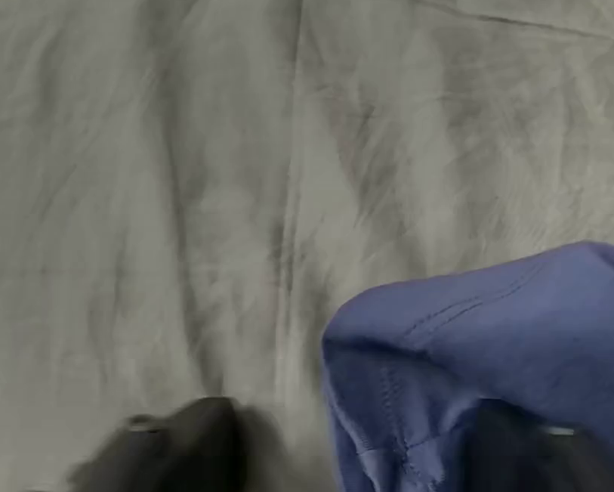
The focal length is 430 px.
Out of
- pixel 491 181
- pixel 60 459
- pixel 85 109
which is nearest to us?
pixel 60 459

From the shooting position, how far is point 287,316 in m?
0.13

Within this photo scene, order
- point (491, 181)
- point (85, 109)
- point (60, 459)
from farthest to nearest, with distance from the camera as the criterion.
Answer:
point (85, 109)
point (491, 181)
point (60, 459)

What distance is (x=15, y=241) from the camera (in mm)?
146

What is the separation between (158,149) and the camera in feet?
0.52

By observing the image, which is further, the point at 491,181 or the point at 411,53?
the point at 411,53

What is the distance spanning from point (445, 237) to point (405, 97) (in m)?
0.06

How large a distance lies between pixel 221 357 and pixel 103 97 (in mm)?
123

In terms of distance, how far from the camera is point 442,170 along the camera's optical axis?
0.15 m

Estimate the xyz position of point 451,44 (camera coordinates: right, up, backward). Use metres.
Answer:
(0.063, 0.090, -0.171)

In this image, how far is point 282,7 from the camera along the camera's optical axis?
184 millimetres

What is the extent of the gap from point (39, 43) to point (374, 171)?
196 millimetres

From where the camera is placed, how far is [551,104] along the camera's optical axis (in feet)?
0.52

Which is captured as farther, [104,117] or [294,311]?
[104,117]

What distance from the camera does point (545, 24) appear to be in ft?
0.58

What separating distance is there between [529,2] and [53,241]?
0.25 m

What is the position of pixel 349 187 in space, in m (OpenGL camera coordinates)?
(0.015, 0.020, -0.147)

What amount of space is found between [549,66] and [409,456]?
0.572ft

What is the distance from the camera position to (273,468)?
120mm

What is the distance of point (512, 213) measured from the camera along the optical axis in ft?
0.46

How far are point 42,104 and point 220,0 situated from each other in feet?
0.33

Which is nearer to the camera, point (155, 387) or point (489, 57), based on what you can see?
point (155, 387)

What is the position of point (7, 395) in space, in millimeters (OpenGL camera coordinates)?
(-107, -54, -125)
